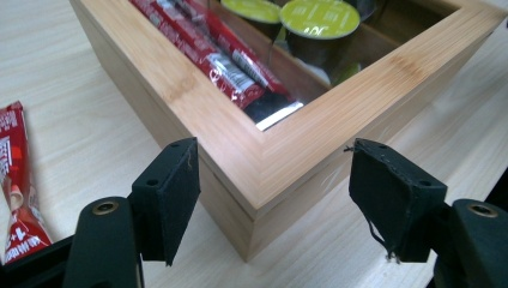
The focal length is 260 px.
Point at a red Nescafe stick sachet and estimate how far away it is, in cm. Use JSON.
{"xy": [29, 238], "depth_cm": 14.2}
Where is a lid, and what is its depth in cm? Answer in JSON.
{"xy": [318, 19], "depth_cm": 17.0}
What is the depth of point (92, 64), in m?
0.253
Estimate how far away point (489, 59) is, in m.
0.297
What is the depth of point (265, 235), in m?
0.134
